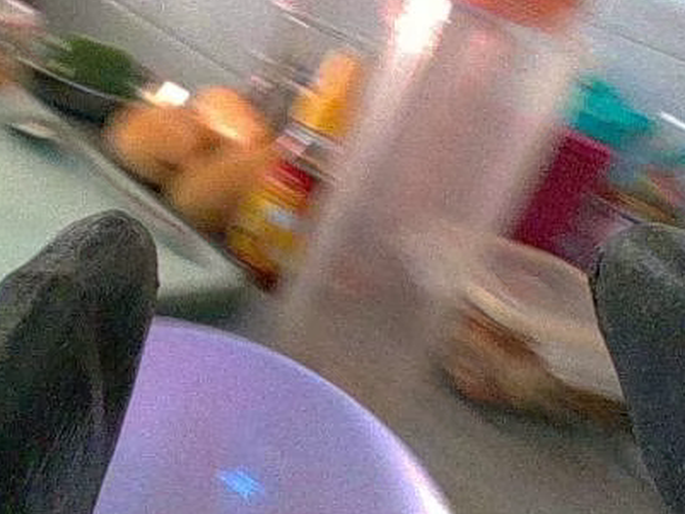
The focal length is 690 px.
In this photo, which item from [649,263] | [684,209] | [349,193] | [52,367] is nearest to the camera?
[52,367]

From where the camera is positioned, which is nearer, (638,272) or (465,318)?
(638,272)

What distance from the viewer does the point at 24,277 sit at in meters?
0.07

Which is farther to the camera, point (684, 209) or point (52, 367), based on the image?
point (684, 209)

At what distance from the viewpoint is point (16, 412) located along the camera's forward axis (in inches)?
2.38

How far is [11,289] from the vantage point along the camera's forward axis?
0.07 metres

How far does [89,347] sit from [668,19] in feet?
1.89

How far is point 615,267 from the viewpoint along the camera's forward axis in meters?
0.09

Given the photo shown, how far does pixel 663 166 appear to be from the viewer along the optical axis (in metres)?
0.53

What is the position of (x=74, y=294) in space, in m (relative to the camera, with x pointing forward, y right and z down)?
(0.071, -0.028, 0.004)

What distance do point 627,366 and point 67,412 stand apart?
6.8cm

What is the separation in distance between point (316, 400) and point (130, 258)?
5.70 inches

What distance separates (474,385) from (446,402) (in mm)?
25

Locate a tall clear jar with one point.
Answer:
(491, 67)

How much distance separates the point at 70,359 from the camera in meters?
0.07

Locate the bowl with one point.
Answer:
(270,492)

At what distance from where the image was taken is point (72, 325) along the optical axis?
69mm

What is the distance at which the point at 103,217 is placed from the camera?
0.09 m

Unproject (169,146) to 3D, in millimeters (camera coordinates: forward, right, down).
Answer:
(464, -118, -76)
